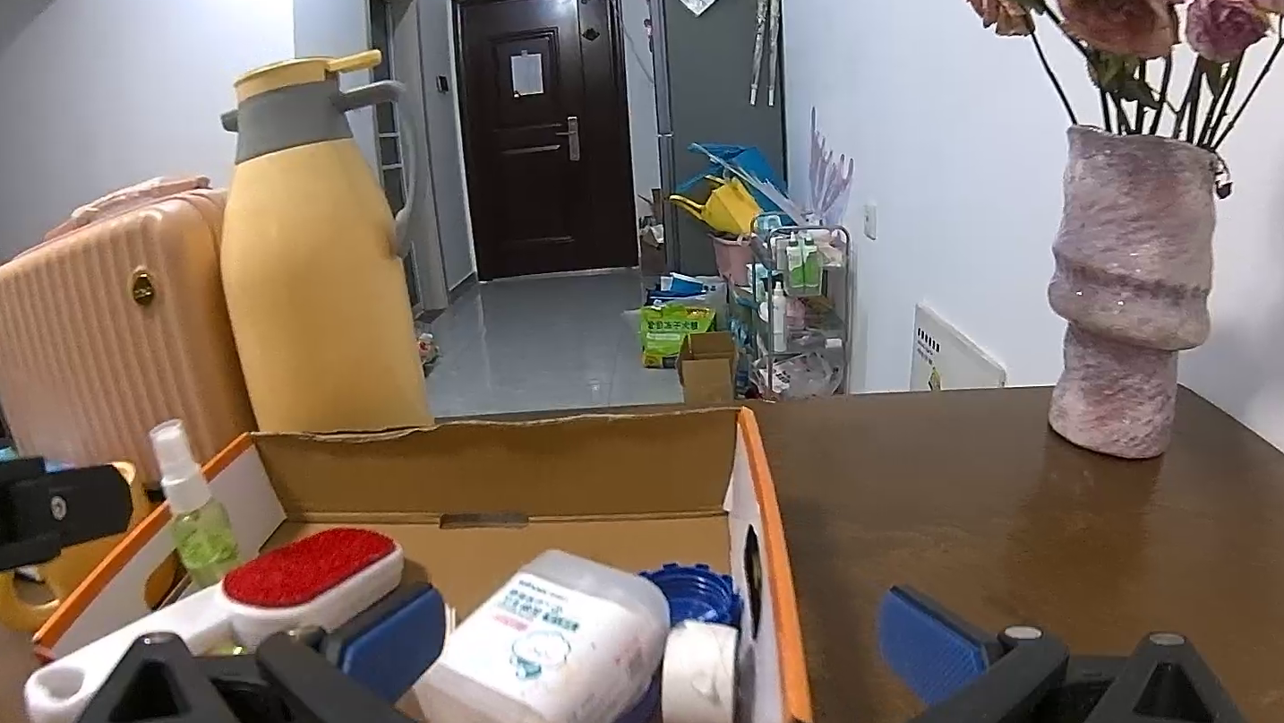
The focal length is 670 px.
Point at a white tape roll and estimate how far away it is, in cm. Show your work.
Pixel: (699, 661)
Opposite edges: (662, 676), (735, 679)
Apparent span = √((735 − 662)² + (679 − 676)²) = 73 px
True span ≈ 2.6 cm
Depth = focal length × true span / apparent span = 670 × 2.6 / 73 = 23.9 cm
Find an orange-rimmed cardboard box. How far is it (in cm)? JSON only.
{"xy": [635, 491], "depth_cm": 39.0}
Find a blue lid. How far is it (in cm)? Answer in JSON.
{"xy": [705, 597], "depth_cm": 29.7}
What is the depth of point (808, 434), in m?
0.491
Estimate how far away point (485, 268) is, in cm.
447.6
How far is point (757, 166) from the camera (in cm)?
237.4
